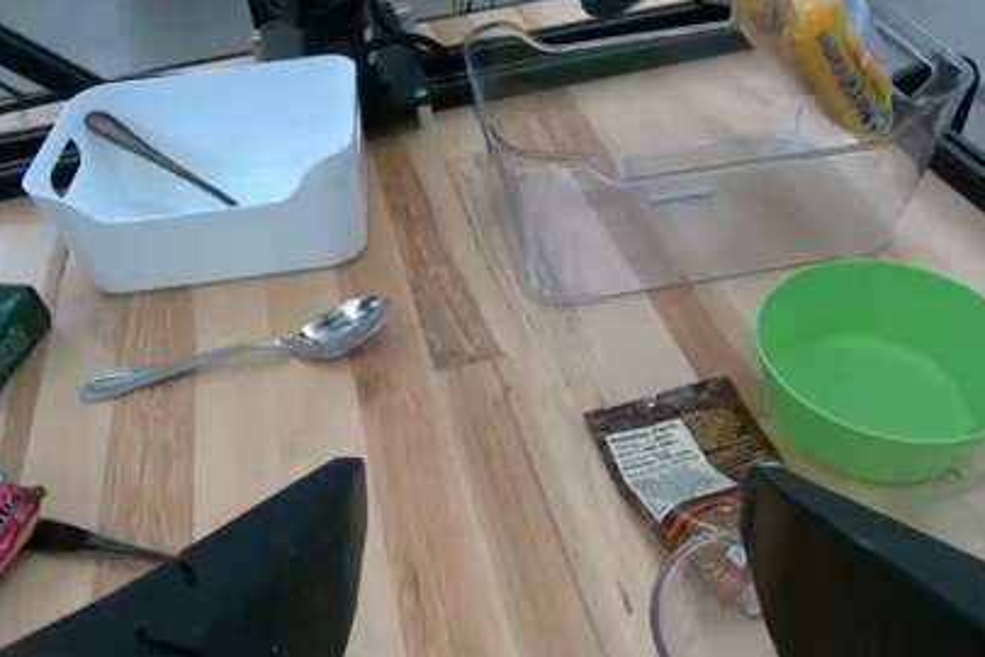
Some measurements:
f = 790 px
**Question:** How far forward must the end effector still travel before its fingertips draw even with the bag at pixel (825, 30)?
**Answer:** about 33.3cm

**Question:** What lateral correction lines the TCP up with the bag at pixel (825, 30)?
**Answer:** 16.0cm right

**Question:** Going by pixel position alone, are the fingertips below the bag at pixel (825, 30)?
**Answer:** yes

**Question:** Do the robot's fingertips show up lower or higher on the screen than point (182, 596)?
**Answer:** higher

